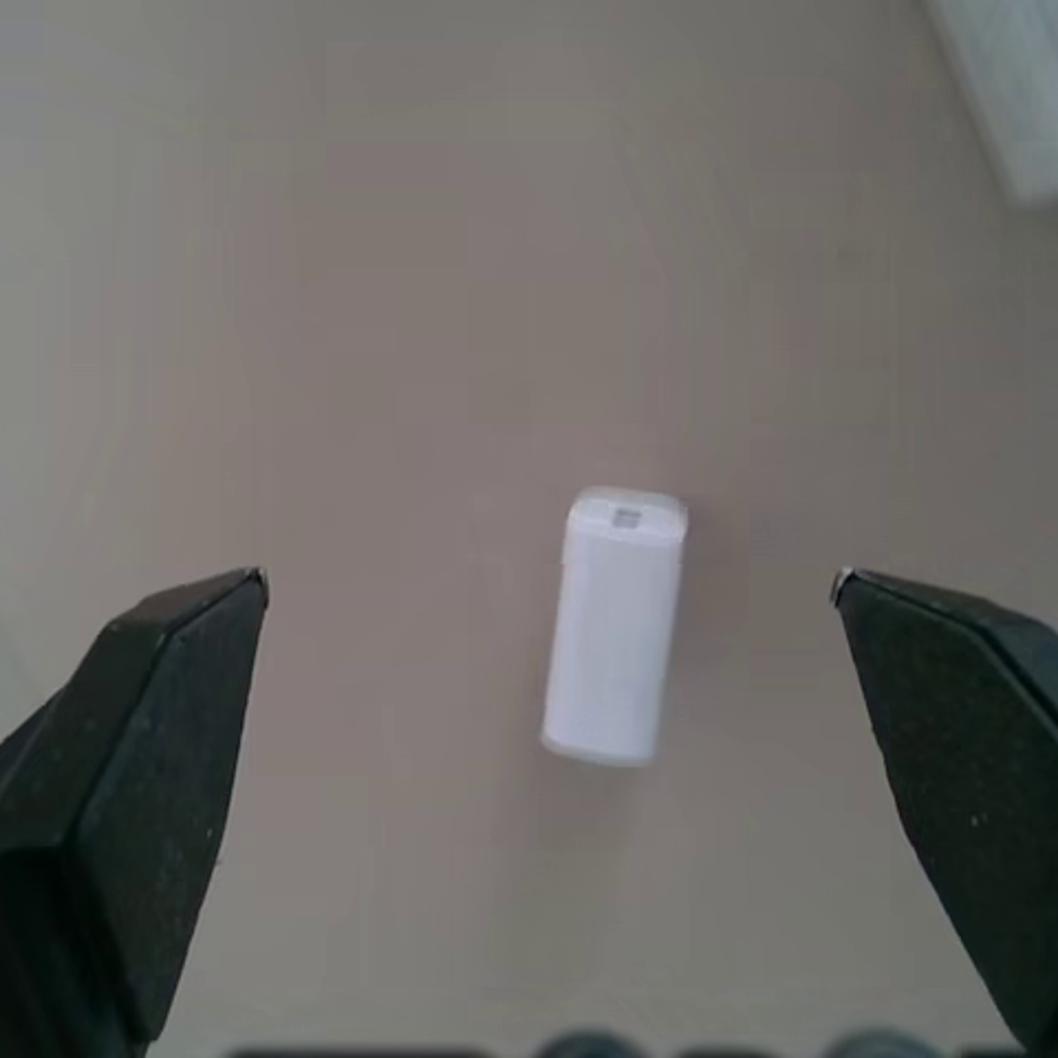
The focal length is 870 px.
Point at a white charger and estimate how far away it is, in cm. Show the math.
Pixel: (618, 627)
Edges: (557, 618), (672, 634)
Size in the image = sqrt((672 - 557)**2 + (634 - 618)**2) = 116 px
Real size ~ 2.1 cm
Distance = focal length * real size / size in the image = 870 * 2.1 / 116 = 15.8 cm
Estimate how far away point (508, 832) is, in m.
0.210
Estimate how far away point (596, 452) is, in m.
0.188
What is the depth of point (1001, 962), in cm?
7.2
